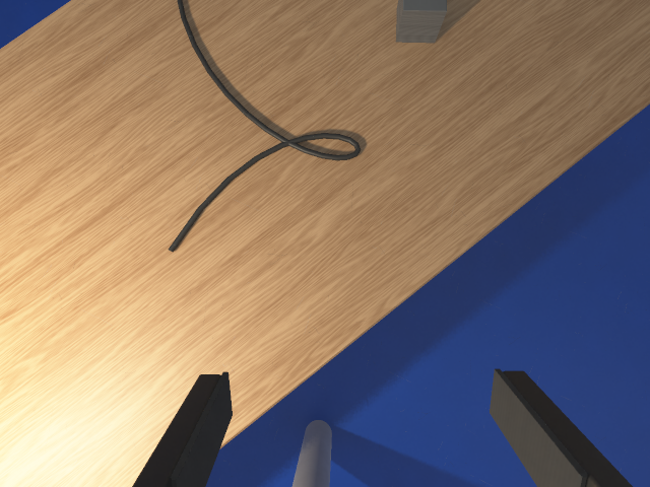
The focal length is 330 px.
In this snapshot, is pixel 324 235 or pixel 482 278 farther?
pixel 482 278

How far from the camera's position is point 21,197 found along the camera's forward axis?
1.220ft

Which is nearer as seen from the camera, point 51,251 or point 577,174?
point 51,251

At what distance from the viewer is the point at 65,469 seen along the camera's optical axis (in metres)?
0.33

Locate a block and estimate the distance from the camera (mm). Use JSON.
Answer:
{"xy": [419, 20], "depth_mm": 349}

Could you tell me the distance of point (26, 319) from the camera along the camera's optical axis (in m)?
0.35

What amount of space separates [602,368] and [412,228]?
1201 millimetres

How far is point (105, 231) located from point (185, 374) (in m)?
0.18

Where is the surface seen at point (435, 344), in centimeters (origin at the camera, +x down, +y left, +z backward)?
(34.5, -37.6, -113.6)

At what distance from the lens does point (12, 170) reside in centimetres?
37.7

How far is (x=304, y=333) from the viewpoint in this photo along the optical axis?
0.34 metres

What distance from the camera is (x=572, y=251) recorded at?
1.16 meters

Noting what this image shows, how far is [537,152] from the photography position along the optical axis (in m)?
0.36

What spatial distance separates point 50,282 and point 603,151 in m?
1.60

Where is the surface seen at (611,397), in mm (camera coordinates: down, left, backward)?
(504, -939, -1091)

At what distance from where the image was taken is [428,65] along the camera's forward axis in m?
0.38

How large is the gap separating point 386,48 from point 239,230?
0.27m

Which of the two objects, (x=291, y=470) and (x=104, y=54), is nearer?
(x=104, y=54)
